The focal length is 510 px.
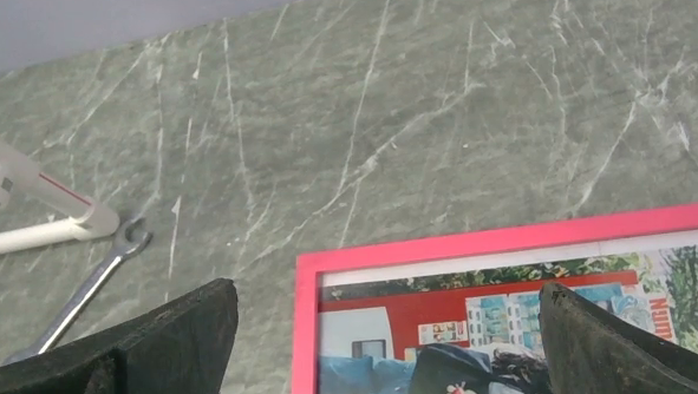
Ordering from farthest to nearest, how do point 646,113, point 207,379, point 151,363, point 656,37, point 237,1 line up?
point 237,1 > point 656,37 > point 646,113 > point 207,379 > point 151,363

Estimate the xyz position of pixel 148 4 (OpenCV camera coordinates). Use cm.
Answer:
(-26.6, -25.7, 73.1)

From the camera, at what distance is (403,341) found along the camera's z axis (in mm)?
449

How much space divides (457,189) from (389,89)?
0.512 feet

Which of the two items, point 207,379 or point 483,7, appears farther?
point 483,7

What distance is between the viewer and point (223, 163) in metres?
0.62

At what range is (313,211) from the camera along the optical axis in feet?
1.81

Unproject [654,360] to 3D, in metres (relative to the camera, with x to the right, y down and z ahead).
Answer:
(0.052, 0.028, 0.080)

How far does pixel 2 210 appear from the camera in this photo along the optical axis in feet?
2.31

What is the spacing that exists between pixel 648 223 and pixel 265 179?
0.40m

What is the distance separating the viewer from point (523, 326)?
423 millimetres

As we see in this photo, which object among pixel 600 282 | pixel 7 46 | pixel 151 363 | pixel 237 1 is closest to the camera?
pixel 151 363

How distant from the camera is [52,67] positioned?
807mm

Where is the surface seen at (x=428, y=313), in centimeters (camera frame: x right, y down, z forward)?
(7.2, 10.5, 45.5)

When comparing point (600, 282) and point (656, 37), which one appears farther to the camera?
point (656, 37)

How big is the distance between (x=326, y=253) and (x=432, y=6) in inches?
13.24

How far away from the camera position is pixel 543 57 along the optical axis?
1.790 feet

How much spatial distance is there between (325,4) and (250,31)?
106mm

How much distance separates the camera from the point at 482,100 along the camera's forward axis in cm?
54.5

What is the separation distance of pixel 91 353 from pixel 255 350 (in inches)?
16.92

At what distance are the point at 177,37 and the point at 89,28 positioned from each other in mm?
127

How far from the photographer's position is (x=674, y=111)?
1.545 ft

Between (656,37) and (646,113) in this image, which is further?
(656,37)
